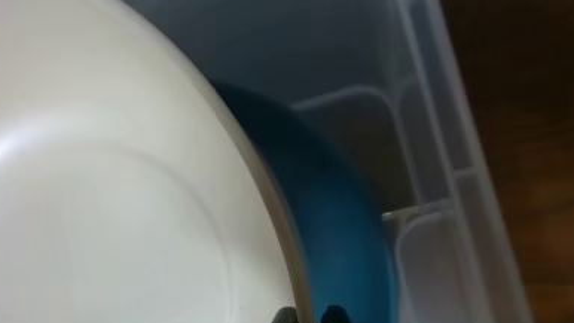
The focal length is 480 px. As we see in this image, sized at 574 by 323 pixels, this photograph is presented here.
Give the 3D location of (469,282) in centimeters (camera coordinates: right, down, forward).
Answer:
(8.6, 5.7, 22.3)

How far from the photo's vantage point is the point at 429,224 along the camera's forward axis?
0.763 ft

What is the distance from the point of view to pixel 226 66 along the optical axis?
27.7 centimetres

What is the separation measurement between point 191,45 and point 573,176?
0.213 metres

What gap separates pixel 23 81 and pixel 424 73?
182 mm

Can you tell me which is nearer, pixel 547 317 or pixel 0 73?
pixel 0 73

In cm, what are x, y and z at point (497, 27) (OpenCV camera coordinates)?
(10.4, -6.6, 23.6)

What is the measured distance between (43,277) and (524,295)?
196mm

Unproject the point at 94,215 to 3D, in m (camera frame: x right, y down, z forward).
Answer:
(-0.053, 0.015, 0.134)

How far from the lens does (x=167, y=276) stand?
13.0 cm

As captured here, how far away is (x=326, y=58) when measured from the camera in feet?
0.853

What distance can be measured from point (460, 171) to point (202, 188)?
15.0cm

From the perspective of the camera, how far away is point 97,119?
0.130 meters

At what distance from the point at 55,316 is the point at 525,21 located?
234 mm

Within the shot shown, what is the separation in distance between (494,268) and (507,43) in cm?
10.9

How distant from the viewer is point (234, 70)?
0.901 ft

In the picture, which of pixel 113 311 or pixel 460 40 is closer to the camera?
pixel 113 311

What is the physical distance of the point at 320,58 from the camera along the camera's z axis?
0.856 feet

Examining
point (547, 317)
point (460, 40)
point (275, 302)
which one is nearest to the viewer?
point (275, 302)

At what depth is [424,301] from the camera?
228mm

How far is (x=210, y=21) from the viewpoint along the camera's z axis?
28.4 cm

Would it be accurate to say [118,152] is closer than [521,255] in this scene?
Yes

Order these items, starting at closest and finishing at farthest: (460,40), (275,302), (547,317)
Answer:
(275,302) → (547,317) → (460,40)
